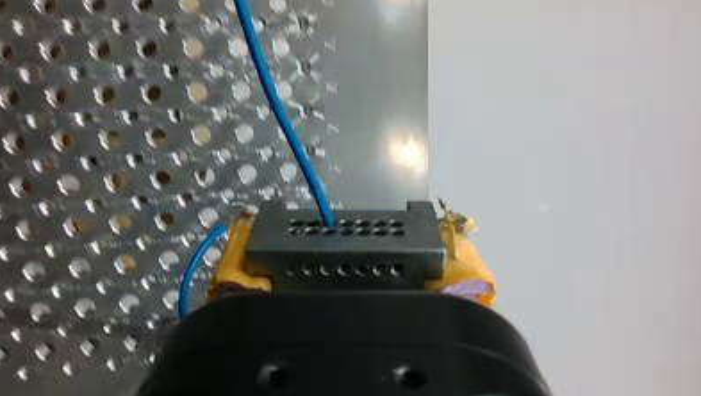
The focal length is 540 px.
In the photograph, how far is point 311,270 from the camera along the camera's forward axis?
4.67 inches

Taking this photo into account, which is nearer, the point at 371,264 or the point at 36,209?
the point at 371,264

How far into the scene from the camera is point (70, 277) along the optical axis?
257 mm

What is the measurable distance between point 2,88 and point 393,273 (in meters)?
0.21

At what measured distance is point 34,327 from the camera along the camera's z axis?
25.7 cm

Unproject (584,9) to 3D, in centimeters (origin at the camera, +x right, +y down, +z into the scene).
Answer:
(13.4, -10.8, 31.4)

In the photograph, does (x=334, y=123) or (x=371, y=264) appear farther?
(x=334, y=123)

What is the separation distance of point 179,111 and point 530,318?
246mm

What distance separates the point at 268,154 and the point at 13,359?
0.16 metres

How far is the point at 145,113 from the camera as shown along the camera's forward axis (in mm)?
249

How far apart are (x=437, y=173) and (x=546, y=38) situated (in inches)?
3.93

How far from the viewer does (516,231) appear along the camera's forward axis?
1.078 feet

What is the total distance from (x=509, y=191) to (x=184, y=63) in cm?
19.5

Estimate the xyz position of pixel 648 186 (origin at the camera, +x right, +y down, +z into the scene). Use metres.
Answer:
(0.189, -0.007, 0.343)

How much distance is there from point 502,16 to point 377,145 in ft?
0.34

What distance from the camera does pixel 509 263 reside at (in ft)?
1.09

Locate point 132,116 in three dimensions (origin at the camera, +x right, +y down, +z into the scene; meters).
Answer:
(-0.101, -0.037, 0.250)

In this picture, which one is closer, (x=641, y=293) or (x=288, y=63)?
(x=288, y=63)

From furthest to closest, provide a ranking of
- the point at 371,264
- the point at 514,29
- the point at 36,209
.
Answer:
the point at 514,29 > the point at 36,209 > the point at 371,264

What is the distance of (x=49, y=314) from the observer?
25.7 cm

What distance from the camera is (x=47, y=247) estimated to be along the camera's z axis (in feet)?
0.82

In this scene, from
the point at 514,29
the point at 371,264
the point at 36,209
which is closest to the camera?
the point at 371,264

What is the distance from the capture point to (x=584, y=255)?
34.2 centimetres
